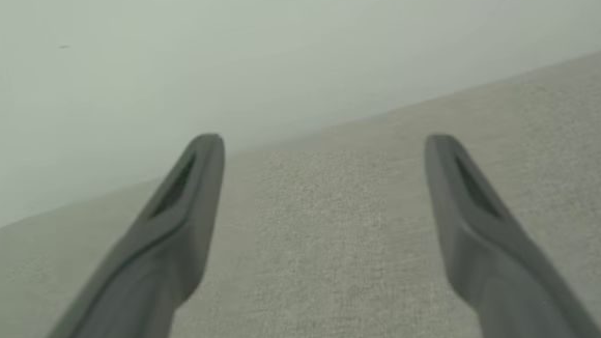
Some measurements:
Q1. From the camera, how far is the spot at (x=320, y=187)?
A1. roughly 0.415 meters

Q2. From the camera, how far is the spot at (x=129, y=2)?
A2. roughly 0.646 meters

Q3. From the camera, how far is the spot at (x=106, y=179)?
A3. roughly 0.831 meters

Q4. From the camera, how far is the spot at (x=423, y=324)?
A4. roughly 0.270 meters

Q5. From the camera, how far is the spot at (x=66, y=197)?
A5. roughly 0.874 meters

